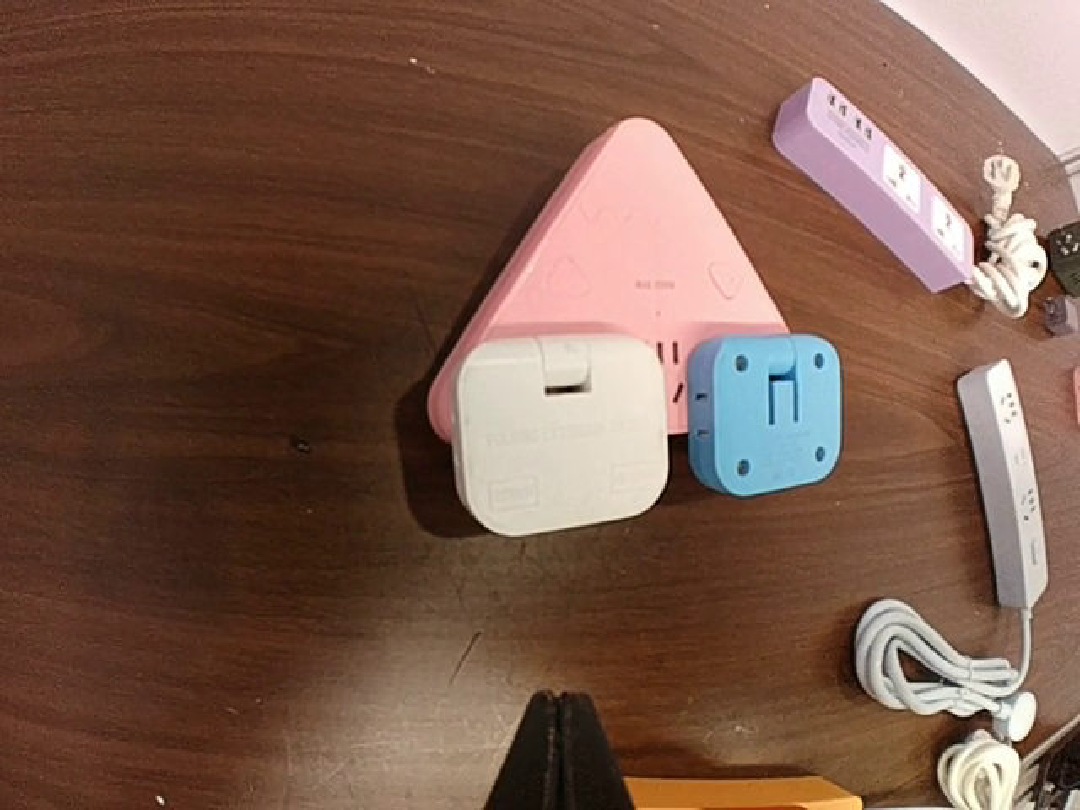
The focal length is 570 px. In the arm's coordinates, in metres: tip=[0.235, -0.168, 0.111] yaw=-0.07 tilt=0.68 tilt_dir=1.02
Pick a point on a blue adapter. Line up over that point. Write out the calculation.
Blue adapter: pixel (766, 422)
Going straight down, the gripper lands at: (455, 616)
Error right in the image ≈ 0.099 m
Error up in the image ≈ 0.069 m
Image right, in the arm's axes = (cos(yaw), sin(yaw)) = (cos(-0.07), sin(-0.07)) = (0.998, -0.070)
Image up, in the arm's axes = (-sin(yaw), cos(yaw)) = (0.070, 0.998)
Move = error right · image right + error up · image up = 0.099 · (0.998, -0.070) + 0.069 · (0.070, 0.998) = (0.104, 0.062) m
Target = tip + move = (0.235, -0.168) + (0.104, 0.062) = (0.339, -0.106) m
Distance to move = √(0.104² + 0.062²) = 0.121 m
Lined up to begin with (within 0.02 m)? 0.121 ≥ 0.02, so no
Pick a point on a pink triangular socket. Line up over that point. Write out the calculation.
Pink triangular socket: pixel (631, 252)
Going straight down, the gripper lands at: (455, 616)
Error right in the image ≈ 0.048 m
Error up in the image ≈ 0.125 m
Image right, in the arm's axes = (cos(yaw), sin(yaw)) = (cos(-0.07), sin(-0.07)) = (0.998, -0.070)
Image up, in the arm's axes = (-sin(yaw), cos(yaw)) = (0.070, 0.998)
Move = error right · image right + error up · image up = 0.048 · (0.998, -0.070) + 0.125 · (0.070, 0.998) = (0.057, 0.121) m
Target = tip + move = (0.235, -0.168) + (0.057, 0.121) = (0.292, -0.047) m
Distance to move = √(0.057² + 0.121²) = 0.134 m
Lined up to begin with (within 0.02 m)? 0.134 ≥ 0.02, so no
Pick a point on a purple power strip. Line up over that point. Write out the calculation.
Purple power strip: pixel (819, 134)
Going straight down, the gripper lands at: (455, 616)
Error right in the image ≈ 0.173 m
Error up in the image ≈ 0.232 m
Image right, in the arm's axes = (cos(yaw), sin(yaw)) = (cos(-0.07), sin(-0.07)) = (0.998, -0.070)
Image up, in the arm's axes = (-sin(yaw), cos(yaw)) = (0.070, 0.998)
Move = error right · image right + error up · image up = 0.173 · (0.998, -0.070) + 0.232 · (0.070, 0.998) = (0.189, 0.219) m
Target = tip + move = (0.235, -0.168) + (0.189, 0.219) = (0.424, 0.051) m
Distance to move = √(0.189² + 0.219²) = 0.289 m
Lined up to begin with (within 0.02 m)? 0.289 ≥ 0.02, so no
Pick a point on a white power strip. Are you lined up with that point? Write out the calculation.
White power strip: pixel (996, 422)
Going straight down, the gripper lands at: (455, 616)
Error right in the image ≈ 0.324 m
Error up in the image ≈ 0.085 m
Image right, in the arm's axes = (cos(yaw), sin(yaw)) = (cos(-0.07), sin(-0.07)) = (0.998, -0.070)
Image up, in the arm's axes = (-sin(yaw), cos(yaw)) = (0.070, 0.998)
Move = error right · image right + error up · image up = 0.324 · (0.998, -0.070) + 0.085 · (0.070, 0.998) = (0.329, 0.062) m
Target = tip + move = (0.235, -0.168) + (0.329, 0.062) = (0.564, -0.106) m
Distance to move = √(0.329² + 0.062²) = 0.335 m
Lined up (within 0.02 m)? 0.335 ≥ 0.02, so no
